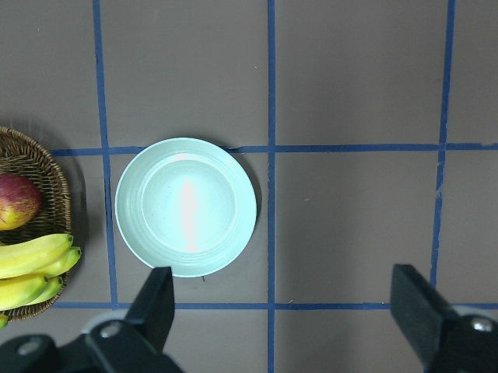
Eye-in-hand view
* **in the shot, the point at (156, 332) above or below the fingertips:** below
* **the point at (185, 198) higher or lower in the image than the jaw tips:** higher
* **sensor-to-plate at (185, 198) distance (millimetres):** 523
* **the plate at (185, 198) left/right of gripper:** left
